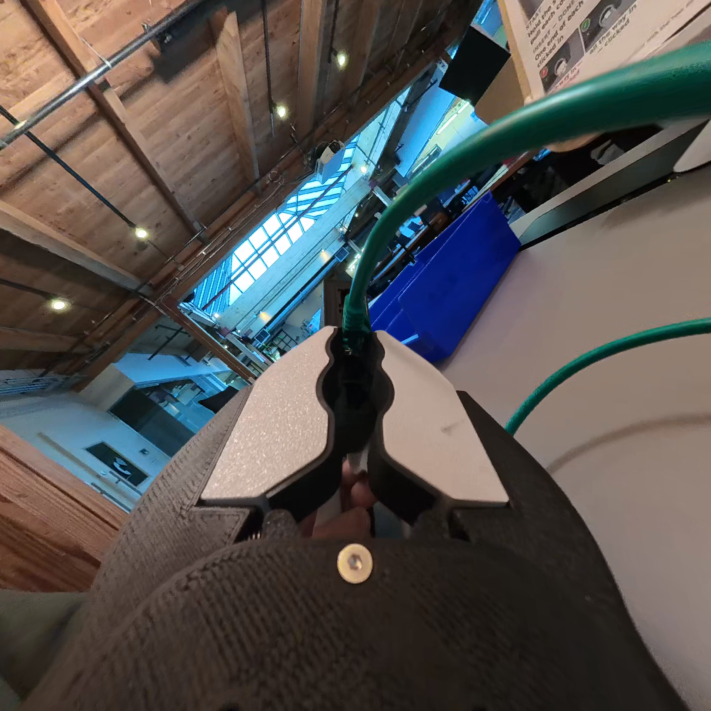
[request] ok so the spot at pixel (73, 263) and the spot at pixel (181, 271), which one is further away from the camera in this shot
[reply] The spot at pixel (181, 271).
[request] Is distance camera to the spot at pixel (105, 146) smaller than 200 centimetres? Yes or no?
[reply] No.
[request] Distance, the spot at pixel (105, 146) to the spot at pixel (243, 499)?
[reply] Approximately 415.8 centimetres.
